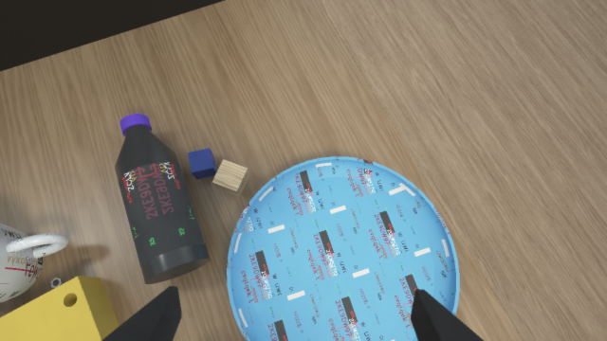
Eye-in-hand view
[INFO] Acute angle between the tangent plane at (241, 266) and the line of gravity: 59 deg
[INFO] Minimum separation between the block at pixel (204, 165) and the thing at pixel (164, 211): 0.9 centimeters
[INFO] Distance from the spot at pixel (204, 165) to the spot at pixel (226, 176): 2.8 centimeters
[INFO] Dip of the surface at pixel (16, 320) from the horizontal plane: 0 deg
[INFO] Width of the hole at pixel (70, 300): 1.2 centimeters
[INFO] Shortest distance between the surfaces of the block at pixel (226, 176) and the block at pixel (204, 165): 0.5 centimeters
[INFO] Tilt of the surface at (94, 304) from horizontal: 90 deg
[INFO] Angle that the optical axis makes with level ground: 71 deg
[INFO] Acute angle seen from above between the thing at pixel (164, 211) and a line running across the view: 67 deg
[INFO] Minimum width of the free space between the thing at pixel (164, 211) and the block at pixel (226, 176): 2.6 centimeters
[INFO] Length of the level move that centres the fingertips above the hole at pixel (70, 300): 20.3 centimeters
